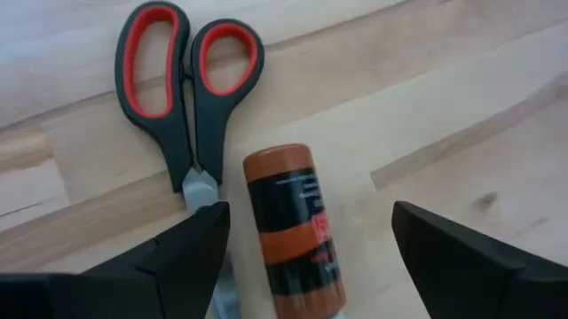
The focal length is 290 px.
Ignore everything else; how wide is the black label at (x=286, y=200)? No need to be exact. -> It measures about 3 centimeters.
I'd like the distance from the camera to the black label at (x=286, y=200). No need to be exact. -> The depth is 12 centimeters.
